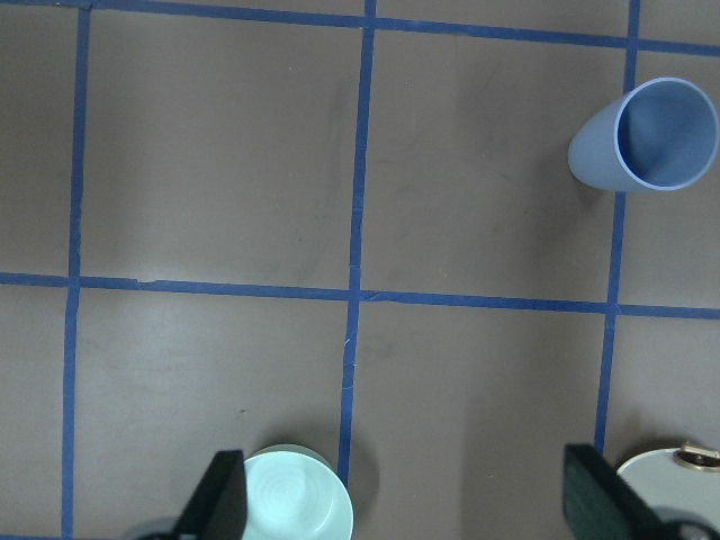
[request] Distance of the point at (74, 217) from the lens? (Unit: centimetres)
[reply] 45.3 cm
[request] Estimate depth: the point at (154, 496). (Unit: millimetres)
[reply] 471 mm
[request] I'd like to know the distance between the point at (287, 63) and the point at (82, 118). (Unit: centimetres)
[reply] 18.2 cm
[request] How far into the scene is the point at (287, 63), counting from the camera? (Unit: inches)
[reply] 17.8 in
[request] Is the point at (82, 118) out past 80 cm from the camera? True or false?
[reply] false
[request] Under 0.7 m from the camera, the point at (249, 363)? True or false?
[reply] true
